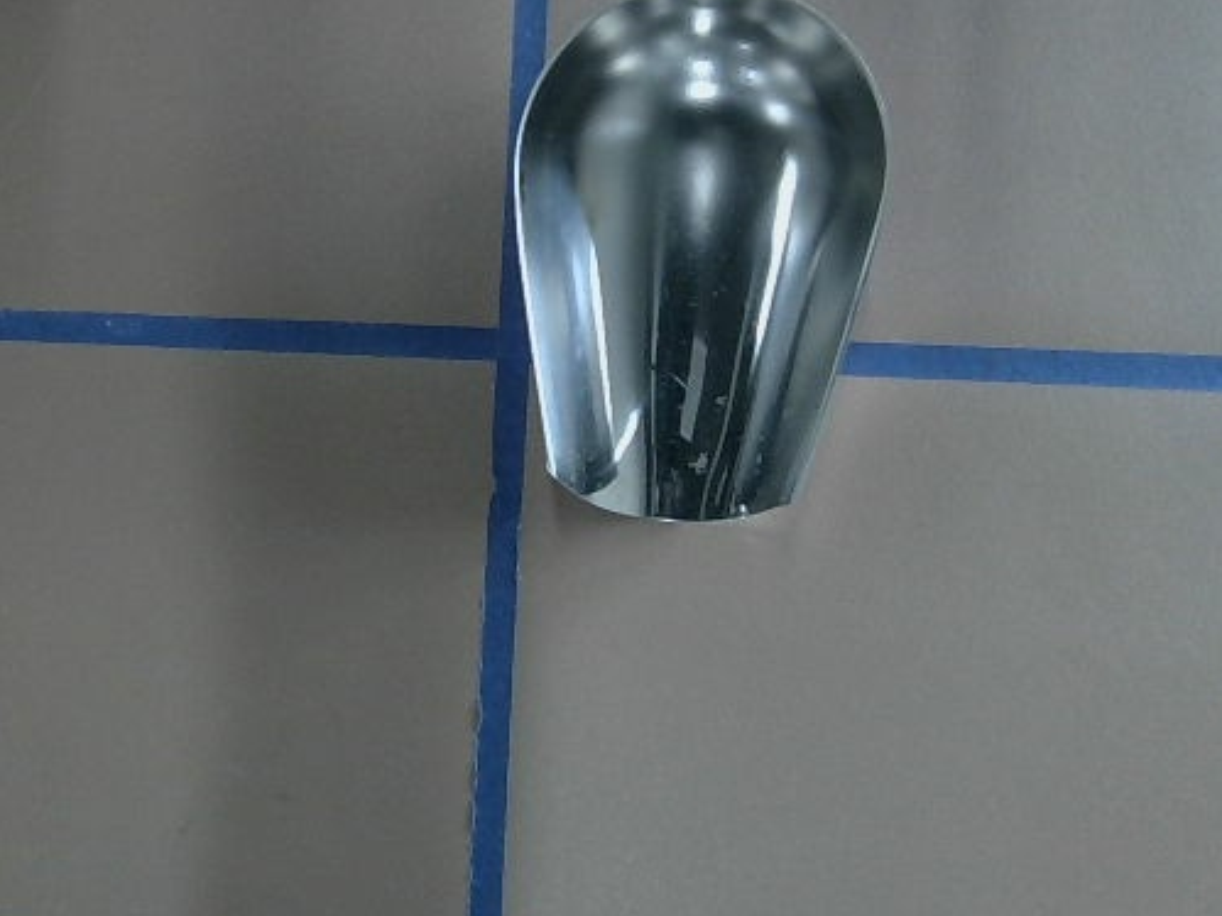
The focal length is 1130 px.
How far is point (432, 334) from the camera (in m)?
0.343
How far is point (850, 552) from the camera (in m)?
0.328
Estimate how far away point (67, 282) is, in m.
0.355
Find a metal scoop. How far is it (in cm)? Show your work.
Pixel: (701, 135)
Opposite edges: (522, 122), (886, 158)
Size in pixels = sqrt((886 - 522)**2 + (158 - 122)**2) = 366 px
Physical size ~ 9.4 cm
Distance from the camera = focal length * physical size / size in pixels = 1130 * 9.4 / 366 = 29.0 cm
